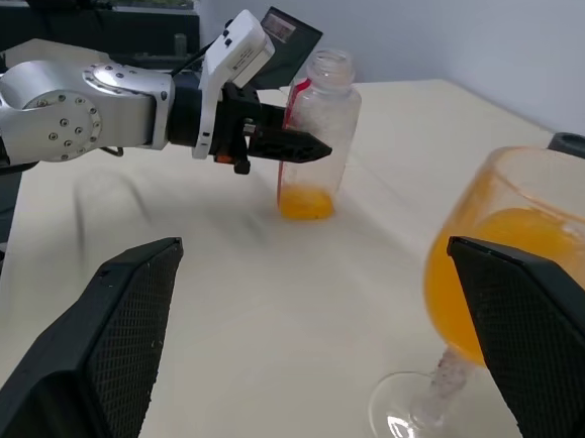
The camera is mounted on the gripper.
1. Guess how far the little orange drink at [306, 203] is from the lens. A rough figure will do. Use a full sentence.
In this image, the depth of the little orange drink at [306, 203] is roughly 396 millimeters.
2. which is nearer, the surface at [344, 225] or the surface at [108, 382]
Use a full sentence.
Comparing the surface at [344, 225] with the surface at [108, 382], the nearer to the camera is the surface at [108, 382].
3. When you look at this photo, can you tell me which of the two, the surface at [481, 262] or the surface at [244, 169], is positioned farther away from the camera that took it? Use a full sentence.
Ranking the surface at [481, 262] and the surface at [244, 169] by depth, the farther comes out as the surface at [244, 169].
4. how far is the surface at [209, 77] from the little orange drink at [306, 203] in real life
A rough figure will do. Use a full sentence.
The vector from the little orange drink at [306, 203] to the surface at [209, 77] has a length of 155 millimeters.
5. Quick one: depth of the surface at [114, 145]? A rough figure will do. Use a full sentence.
The z-distance from the camera to the surface at [114, 145] is 310 millimeters.
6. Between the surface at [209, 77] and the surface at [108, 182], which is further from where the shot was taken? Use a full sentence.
In terms of distance to the camera, between the surface at [108, 182] and the surface at [209, 77] the larger belongs to the surface at [108, 182].
